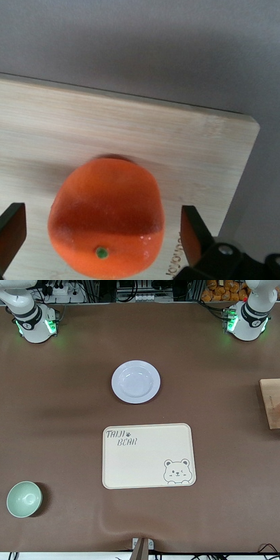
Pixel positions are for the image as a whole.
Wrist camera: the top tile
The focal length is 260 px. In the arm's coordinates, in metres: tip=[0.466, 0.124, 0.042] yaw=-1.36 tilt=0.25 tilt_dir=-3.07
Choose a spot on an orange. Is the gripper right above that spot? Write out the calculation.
Orange: pixel (105, 215)
Going straight down, the gripper lands at: (103, 219)
Error right in the image ≈ 0.003 m
Error up in the image ≈ 0.017 m
Image right, in the arm's axes = (cos(yaw), sin(yaw)) = (cos(-1.36), sin(-1.36)) = (0.209, -0.978)
Image up, in the arm's axes = (-sin(yaw), cos(yaw)) = (0.978, 0.209)
Move = error right × image right + error up × image up = 0.003 × (0.209, -0.978) + 0.017 × (0.978, 0.209) = (0.017, 0.001) m
Goal = tip + move = (0.466, 0.124) + (0.017, 0.001) = (0.483, 0.125) m
Length of the move = √(0.017² + 0.001²) = 0.017 m
Lined up (within 0.02 m)? 0.017 < 0.02, so yes
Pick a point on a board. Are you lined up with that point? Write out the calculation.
Board: pixel (3, 130)
Going straight down, the gripper lands at: (103, 219)
Error right in the image ≈ -0.072 m
Error up in the image ≈ 0.047 m
Image right, in the arm's axes = (cos(yaw), sin(yaw)) = (cos(-1.36), sin(-1.36)) = (0.209, -0.978)
Image up, in the arm's axes = (-sin(yaw), cos(yaw)) = (0.978, 0.209)
Move = error right × image right + error up × image up = -0.072 × (0.209, -0.978) + 0.047 × (0.978, 0.209) = (0.031, 0.080) m
Goal = tip + move = (0.466, 0.124) + (0.031, 0.080) = (0.497, 0.204) m
Length of the move = √(0.031² + 0.080²) = 0.086 m
Lined up (within 0.02 m)? 0.086 ≥ 0.02, so no
